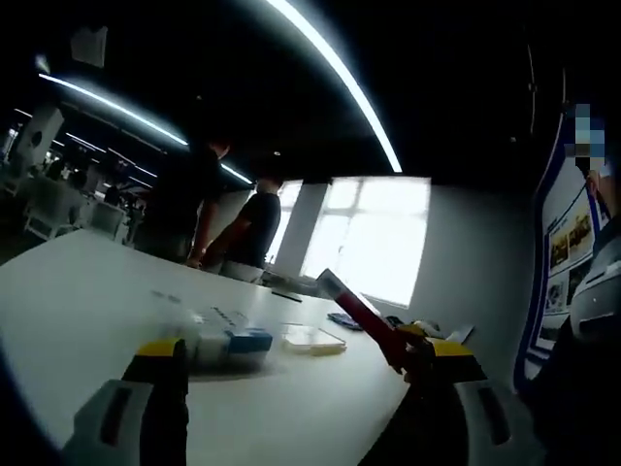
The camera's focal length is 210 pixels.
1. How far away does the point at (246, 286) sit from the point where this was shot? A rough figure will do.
It's roughly 119 cm from the lens.
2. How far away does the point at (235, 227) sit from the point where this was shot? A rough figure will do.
It's roughly 141 cm from the lens.
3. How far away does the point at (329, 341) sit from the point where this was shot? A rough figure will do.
It's roughly 54 cm from the lens.
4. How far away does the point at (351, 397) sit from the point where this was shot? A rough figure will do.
It's roughly 27 cm from the lens.
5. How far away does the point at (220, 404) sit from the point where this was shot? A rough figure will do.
It's roughly 17 cm from the lens.
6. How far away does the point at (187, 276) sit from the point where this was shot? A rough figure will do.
It's roughly 82 cm from the lens.
